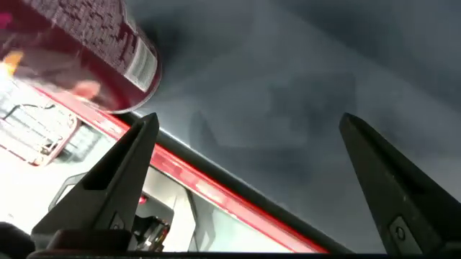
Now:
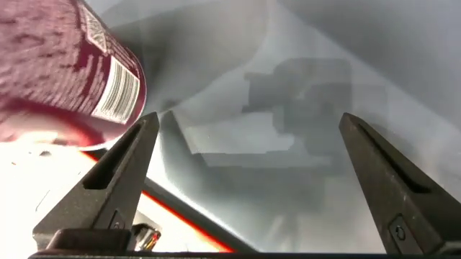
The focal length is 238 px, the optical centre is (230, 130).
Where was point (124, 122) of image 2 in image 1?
[144, 90]
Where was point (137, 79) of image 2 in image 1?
[155, 58]
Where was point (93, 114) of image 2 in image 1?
[125, 76]
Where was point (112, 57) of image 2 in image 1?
[139, 37]
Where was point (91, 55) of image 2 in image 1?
[126, 32]
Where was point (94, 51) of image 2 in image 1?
[128, 30]
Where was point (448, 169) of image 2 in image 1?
[405, 120]
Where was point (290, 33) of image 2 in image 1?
[272, 18]
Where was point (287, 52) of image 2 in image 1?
[270, 33]
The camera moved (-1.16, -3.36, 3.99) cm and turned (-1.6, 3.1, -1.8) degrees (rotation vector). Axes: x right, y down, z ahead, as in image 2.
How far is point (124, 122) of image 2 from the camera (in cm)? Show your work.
Match in image 1: (144, 90)
Lens distortion: small
Corrected for the turn = (144, 90) rotated by (1.6, -3.1, 1.8) degrees = (130, 79)
Shift in y = 79 − 122 = -43 px
Pixels from centre = 79 − 130 = -51 px
Depth = (focal length × move down − pixels from centre × move ahead) ÷ shift = (238 × (-3.36) − (-51) × 3.99) ÷ (-43) = (-799.68 − (-203.49)) ÷ (-43) = -596.19 ÷ (-43) = 13.9 cm
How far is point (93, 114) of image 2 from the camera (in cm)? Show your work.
Match in image 1: (125, 76)
Lens distortion: small
Corrected for the turn = (125, 76) rotated by (1.6, -3.1, 1.8) degrees = (110, 64)
Shift in y = 64 − 114 = -50 px
Pixels from centre = 64 − 130 = -66 px
Depth = (focal length × move down − pixels from centre × move ahead) ÷ shift = (238 × (-3.36) − (-66) × 3.99) ÷ (-50) = (-799.68 − (-263.34)) ÷ (-50) = -536.34 ÷ (-50) = 10.7 cm
